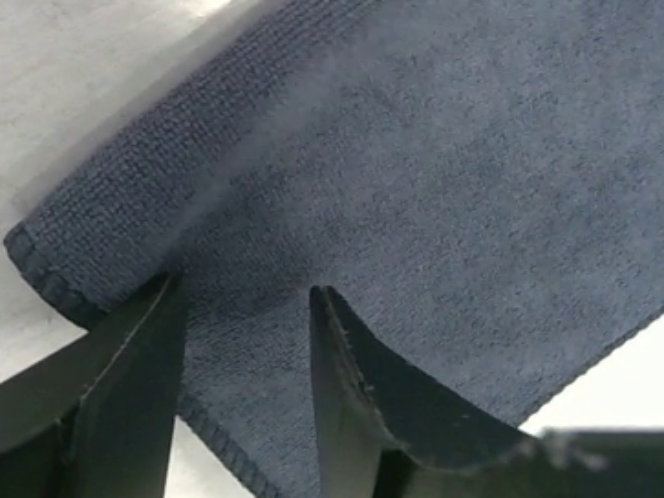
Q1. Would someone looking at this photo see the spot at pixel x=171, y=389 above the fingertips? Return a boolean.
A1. False

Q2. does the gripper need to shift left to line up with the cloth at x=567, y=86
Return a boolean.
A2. False

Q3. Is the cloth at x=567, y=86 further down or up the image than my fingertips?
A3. Up

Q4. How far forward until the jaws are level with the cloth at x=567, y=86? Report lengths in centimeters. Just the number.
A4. 3.8

